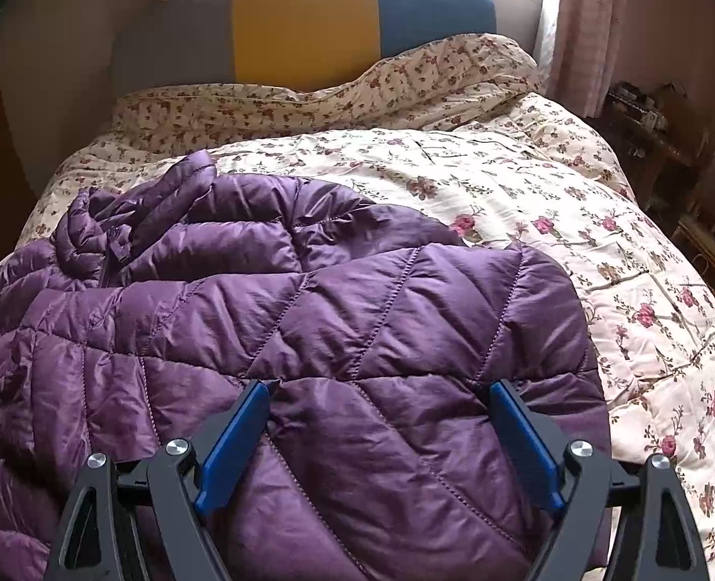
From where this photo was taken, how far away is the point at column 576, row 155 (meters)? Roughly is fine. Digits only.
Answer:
0.51
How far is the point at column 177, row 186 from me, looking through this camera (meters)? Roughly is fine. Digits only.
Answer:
0.20
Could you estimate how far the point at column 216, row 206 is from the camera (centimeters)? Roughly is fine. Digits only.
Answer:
19
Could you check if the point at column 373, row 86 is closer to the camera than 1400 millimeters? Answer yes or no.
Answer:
yes
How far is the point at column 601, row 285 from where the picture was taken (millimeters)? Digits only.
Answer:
192
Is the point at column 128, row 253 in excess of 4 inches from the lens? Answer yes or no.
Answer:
yes
